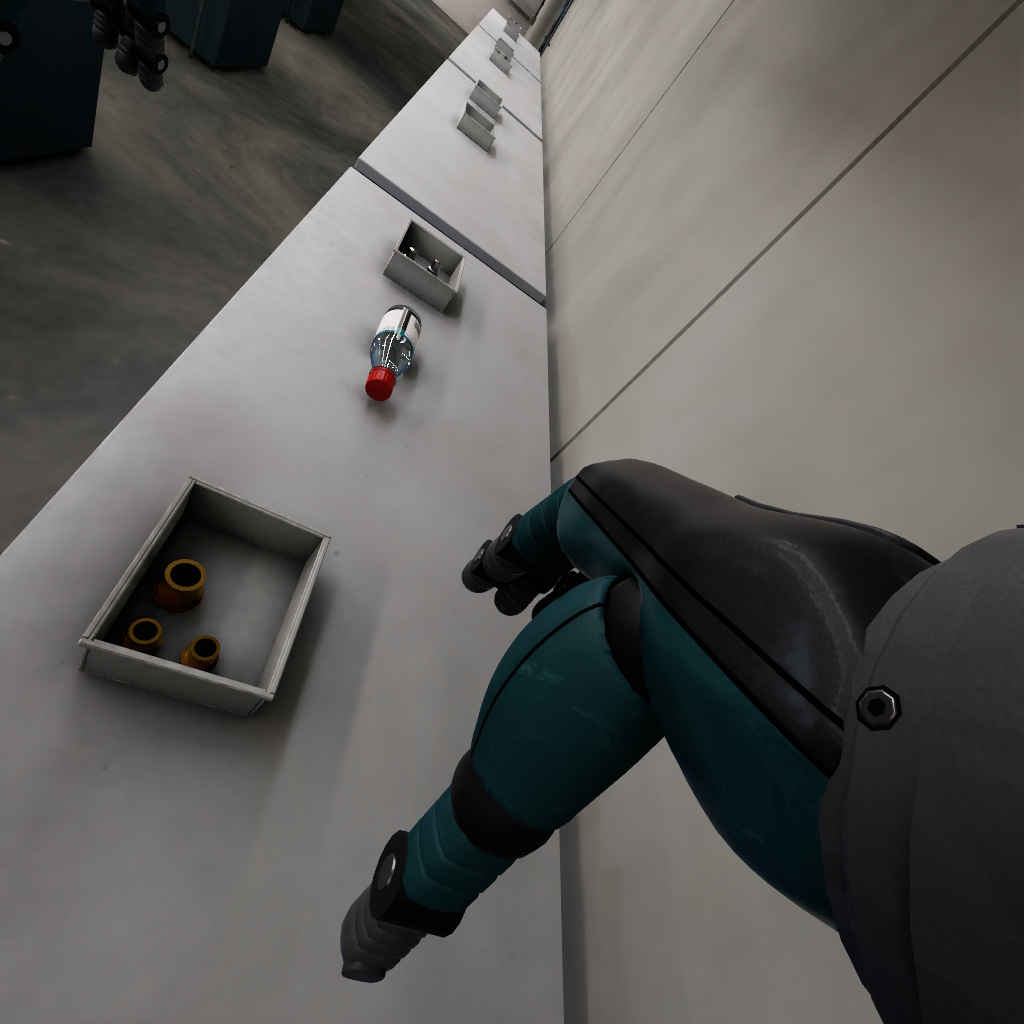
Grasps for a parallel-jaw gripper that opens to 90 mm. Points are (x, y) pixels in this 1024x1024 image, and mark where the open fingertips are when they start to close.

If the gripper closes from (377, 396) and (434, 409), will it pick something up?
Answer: No

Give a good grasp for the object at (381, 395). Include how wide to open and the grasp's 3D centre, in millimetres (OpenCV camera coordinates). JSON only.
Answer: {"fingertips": [[355, 379], [393, 402]], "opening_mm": 55, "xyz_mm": [-177, -157, 703]}

